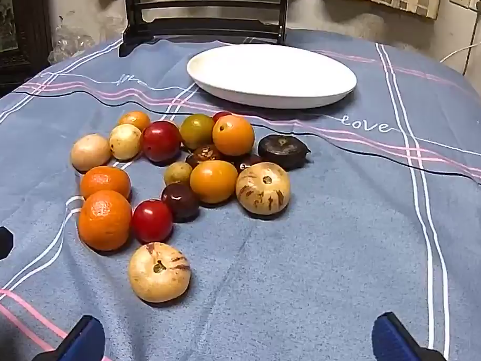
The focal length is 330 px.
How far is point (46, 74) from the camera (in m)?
0.52
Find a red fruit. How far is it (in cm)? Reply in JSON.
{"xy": [151, 216], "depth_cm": 23.4}
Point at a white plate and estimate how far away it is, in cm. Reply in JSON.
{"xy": [268, 76], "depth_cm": 48.6}
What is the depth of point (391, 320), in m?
0.10
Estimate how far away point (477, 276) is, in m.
0.22
